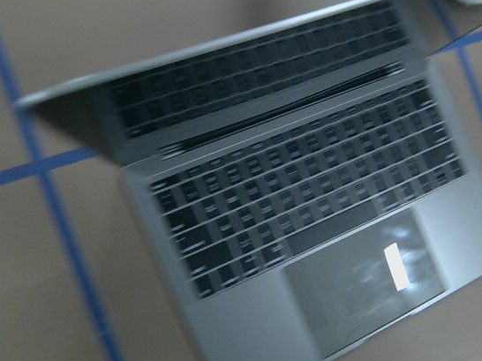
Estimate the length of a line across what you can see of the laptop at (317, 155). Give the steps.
Actual size ≈ 30.7 cm
Edges: (152, 246), (444, 87)
Apparent size = √((444 - 152)² + (246 - 87)²) = 332 px
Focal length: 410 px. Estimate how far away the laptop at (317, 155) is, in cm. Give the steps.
Depth = focal length × actual size / apparent size = 410 × 30.7 / 332 = 37.9 cm
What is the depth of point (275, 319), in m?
0.34
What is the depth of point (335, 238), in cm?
36.3
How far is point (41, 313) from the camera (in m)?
0.30
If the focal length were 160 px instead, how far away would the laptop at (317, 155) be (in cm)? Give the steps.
Depth = focal length × actual size / apparent size = 160 × 30.7 / 332 = 14.8 cm
